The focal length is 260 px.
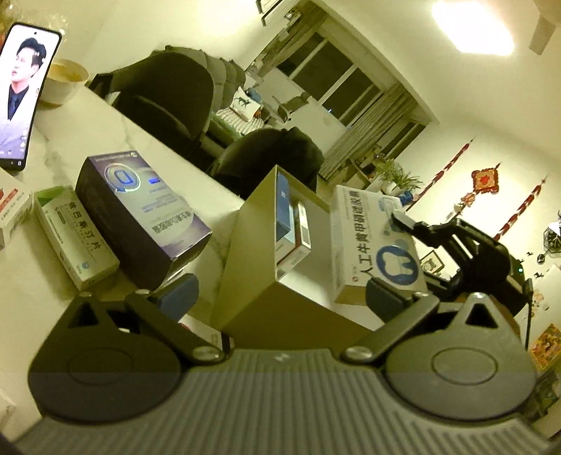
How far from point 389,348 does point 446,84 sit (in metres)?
3.750

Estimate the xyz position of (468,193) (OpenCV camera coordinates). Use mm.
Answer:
(1992, -251, 2293)

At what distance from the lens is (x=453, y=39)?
1.614m

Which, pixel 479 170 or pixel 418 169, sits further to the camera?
pixel 418 169

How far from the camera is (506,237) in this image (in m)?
1.671

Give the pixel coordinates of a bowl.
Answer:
(65, 80)

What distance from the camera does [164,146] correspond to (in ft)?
1.425

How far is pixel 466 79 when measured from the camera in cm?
212.0

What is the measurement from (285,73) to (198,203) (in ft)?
14.609

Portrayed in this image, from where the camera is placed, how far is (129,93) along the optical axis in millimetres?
919

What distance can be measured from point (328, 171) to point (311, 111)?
3.692ft

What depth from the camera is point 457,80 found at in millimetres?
2314

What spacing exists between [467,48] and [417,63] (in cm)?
134.8

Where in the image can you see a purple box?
[140,213]

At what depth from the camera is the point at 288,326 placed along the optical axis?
8.80 inches

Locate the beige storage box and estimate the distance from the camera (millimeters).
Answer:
(252, 266), 251 millimeters

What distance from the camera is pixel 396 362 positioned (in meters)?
0.052

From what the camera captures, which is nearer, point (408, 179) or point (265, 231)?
point (265, 231)

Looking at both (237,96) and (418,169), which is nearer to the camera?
(237,96)

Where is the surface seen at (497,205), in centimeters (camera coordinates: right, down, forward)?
(207.2, -10.7, 190.2)

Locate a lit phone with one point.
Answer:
(21, 94)
